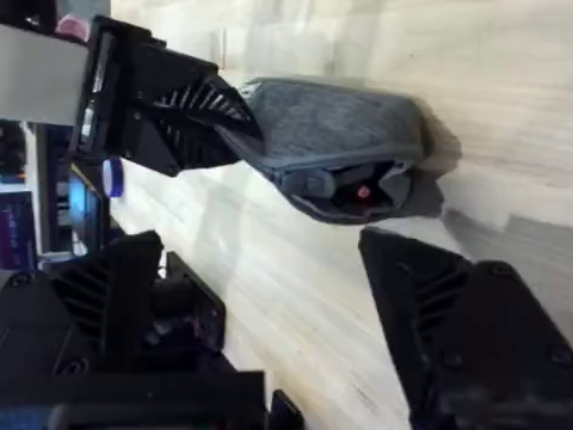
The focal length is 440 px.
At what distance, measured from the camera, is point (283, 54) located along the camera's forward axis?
41.4 cm

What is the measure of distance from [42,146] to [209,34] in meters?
1.987

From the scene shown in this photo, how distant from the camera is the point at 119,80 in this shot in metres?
0.296

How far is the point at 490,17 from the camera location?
0.250m

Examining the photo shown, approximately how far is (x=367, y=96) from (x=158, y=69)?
0.144m

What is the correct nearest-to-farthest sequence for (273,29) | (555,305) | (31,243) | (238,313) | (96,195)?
(555,305), (273,29), (238,313), (96,195), (31,243)

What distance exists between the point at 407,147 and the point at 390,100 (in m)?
0.039

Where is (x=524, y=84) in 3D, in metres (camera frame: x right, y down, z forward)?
(0.125, -0.069, 0.237)

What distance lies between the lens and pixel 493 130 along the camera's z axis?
0.252 metres

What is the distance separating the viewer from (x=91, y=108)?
29.9 centimetres

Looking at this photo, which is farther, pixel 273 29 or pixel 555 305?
pixel 273 29

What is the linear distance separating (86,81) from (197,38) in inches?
12.27

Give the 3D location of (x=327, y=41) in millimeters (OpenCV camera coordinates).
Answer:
(34, -144, 361)

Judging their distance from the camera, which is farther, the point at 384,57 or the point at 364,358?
the point at 364,358

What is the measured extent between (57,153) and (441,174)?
7.744 ft

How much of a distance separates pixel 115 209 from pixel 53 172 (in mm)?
1443

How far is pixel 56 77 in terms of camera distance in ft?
0.921

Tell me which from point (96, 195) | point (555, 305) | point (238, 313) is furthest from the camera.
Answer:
point (96, 195)

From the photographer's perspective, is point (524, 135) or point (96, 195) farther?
point (96, 195)

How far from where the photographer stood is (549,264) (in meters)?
0.233

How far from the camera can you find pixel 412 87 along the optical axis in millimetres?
296

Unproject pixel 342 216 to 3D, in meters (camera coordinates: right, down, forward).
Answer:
(0.033, 0.001, 0.262)

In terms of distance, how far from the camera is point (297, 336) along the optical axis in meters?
0.428
